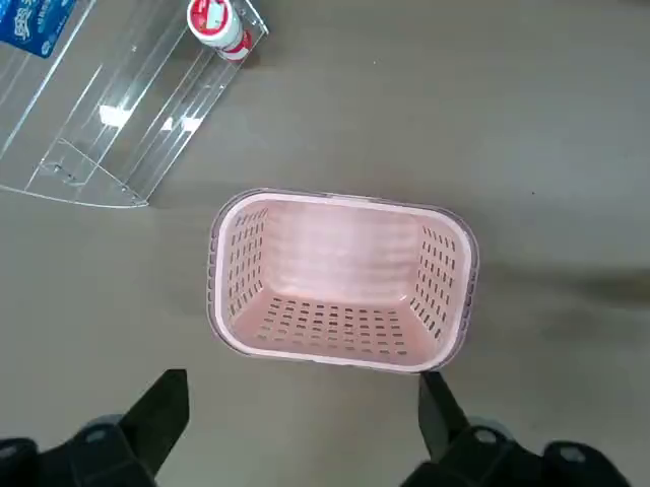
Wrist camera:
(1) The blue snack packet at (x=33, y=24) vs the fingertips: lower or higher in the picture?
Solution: The blue snack packet at (x=33, y=24) is higher in the picture.
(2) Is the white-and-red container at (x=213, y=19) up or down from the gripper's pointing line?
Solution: To aim directly at the white-and-red container at (x=213, y=19), the end effector must shift, in its own frame, up.
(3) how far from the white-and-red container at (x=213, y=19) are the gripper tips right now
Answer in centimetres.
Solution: The distance separating the white-and-red container at (x=213, y=19) from the fingertips is 43.9 cm.
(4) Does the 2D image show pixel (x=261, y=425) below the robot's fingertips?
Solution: Yes.
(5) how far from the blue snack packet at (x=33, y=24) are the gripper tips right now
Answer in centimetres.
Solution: The distance separating the blue snack packet at (x=33, y=24) from the fingertips is 40.0 cm.
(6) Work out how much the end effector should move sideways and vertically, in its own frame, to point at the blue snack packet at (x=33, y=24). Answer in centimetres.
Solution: The in-plane displacement from the gripper axis to the blue snack packet at (x=33, y=24) amounts to 25.4 cm left and 22.3 cm up.
